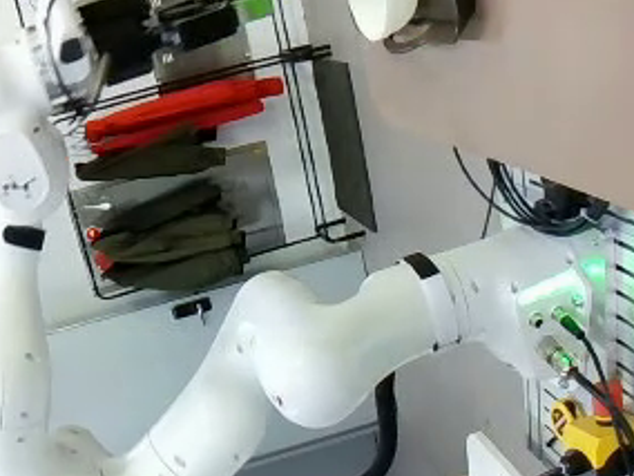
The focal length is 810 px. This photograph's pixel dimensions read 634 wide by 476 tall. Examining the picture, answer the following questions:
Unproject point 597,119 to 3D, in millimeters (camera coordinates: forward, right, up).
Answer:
(579, 210, 91)

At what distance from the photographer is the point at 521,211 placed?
92.3cm

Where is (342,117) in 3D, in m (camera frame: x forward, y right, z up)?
(3.601, 0.119, 0.541)

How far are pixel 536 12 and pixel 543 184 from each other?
0.306 meters

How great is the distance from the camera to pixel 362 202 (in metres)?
3.745

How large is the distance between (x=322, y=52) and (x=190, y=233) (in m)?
1.021

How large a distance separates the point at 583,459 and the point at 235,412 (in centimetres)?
39.3

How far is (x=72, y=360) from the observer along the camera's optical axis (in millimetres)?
3831

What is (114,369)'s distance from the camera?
12.752ft

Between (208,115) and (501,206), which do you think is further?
(208,115)

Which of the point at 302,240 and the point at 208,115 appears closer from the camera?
the point at 208,115

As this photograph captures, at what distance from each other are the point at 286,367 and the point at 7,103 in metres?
0.366

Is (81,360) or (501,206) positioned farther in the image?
(81,360)

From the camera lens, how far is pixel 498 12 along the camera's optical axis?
675mm

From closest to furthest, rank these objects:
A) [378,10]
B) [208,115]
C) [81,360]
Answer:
[378,10]
[208,115]
[81,360]

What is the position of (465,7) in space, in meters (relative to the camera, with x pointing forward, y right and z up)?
(0.712, 0.137, 0.210)

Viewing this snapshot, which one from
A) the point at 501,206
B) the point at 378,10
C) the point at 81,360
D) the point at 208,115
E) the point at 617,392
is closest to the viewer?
the point at 378,10

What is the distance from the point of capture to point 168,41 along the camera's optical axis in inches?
28.07

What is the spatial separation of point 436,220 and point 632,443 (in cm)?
216.8

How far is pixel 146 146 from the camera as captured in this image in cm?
348.8

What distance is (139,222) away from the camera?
365.9 centimetres

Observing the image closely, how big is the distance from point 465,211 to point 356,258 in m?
1.308

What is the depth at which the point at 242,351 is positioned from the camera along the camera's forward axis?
81.9 cm
